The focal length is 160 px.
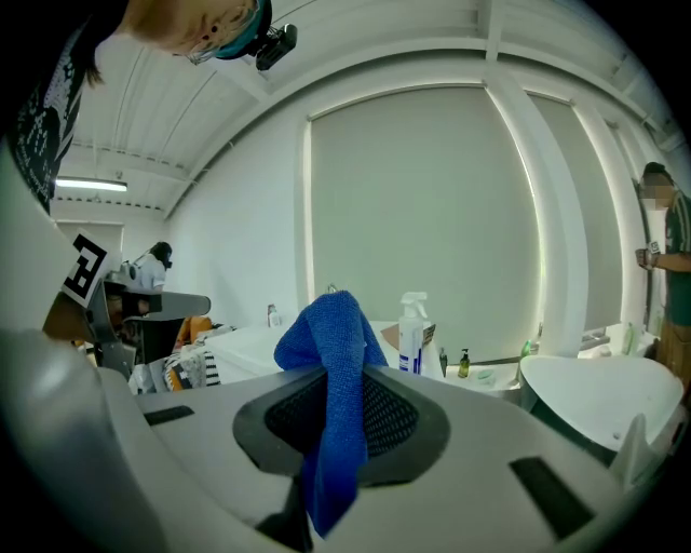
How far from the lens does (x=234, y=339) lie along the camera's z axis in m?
0.713

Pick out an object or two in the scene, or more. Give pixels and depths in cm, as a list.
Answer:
- blue woven cloth [323,323]: 9.8 cm

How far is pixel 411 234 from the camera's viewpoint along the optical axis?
2.965 ft

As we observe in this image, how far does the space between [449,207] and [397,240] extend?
370 mm

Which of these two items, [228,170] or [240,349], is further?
[228,170]

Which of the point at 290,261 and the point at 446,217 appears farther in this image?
the point at 290,261

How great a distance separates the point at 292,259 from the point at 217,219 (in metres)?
1.238

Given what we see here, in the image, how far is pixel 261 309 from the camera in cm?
116.7

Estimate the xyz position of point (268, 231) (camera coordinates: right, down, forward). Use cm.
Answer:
(-58.1, -38.2, 113.3)

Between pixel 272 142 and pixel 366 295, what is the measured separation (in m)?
1.599

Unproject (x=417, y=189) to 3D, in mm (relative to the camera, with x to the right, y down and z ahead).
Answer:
(435, -563, 865)

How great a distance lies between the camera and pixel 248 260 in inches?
47.96

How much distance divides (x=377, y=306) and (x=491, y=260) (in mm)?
747

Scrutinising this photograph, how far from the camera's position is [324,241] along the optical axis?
111.2 cm

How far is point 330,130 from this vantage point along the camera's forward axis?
41.18 inches

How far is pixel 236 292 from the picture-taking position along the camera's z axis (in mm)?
1296

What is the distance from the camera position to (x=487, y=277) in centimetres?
77.0
